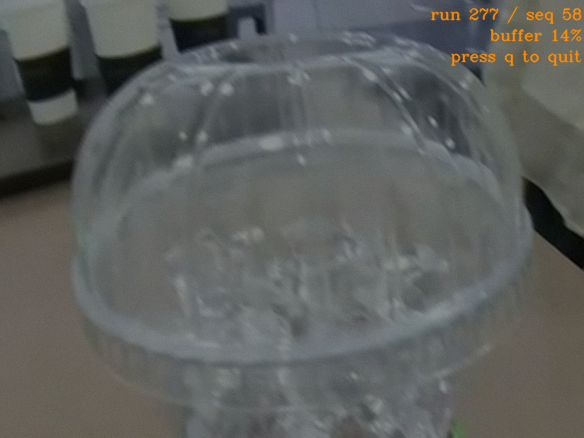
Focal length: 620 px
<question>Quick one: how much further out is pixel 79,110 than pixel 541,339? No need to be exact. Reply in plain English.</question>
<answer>About 432 millimetres further away.</answer>
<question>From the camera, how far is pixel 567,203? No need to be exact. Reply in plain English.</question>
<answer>Estimated at 594 millimetres.</answer>
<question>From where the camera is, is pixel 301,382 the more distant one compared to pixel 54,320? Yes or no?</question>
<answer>no</answer>
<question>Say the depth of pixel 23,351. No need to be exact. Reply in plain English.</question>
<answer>Maybe 407 millimetres.</answer>
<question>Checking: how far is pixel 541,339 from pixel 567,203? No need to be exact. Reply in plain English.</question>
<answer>It's about 280 millimetres.</answer>
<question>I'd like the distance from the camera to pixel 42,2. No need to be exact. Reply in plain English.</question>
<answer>That's 692 millimetres.</answer>
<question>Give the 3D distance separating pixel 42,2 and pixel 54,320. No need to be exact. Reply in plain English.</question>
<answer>Roughly 442 millimetres in a straight line.</answer>
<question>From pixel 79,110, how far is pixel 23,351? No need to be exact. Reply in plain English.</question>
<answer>Around 461 millimetres.</answer>
